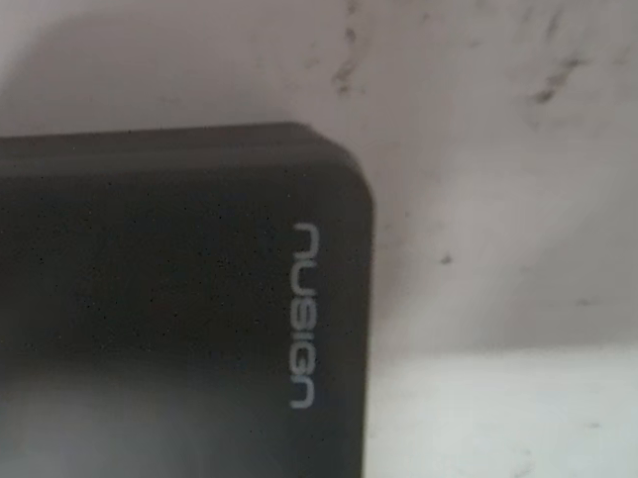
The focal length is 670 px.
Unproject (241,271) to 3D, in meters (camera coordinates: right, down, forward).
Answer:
(-0.011, 0.004, 0.095)

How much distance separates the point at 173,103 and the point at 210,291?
0.105 ft

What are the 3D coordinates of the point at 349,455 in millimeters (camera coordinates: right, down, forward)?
(3, 30, 109)

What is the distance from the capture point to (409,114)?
0.119m

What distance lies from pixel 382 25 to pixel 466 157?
2.5 centimetres

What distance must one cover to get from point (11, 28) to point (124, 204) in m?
0.037

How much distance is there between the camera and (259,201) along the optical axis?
0.092 meters

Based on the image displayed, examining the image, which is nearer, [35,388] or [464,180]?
[35,388]

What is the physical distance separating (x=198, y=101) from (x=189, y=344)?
0.038m

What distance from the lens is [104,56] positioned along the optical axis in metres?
0.103

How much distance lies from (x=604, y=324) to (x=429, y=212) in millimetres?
37

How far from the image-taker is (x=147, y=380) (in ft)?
0.320

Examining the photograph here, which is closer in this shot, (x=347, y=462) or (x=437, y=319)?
(x=347, y=462)

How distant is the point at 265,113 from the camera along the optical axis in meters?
0.113

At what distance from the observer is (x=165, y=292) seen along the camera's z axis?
0.307ft

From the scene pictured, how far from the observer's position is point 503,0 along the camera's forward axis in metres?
0.116

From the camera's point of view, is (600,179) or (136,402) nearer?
(136,402)

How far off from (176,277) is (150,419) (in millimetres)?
22

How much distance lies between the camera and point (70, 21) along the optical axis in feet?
0.328

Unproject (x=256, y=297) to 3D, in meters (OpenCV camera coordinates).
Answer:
(-0.009, 0.008, 0.097)

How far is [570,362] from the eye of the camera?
0.461 feet
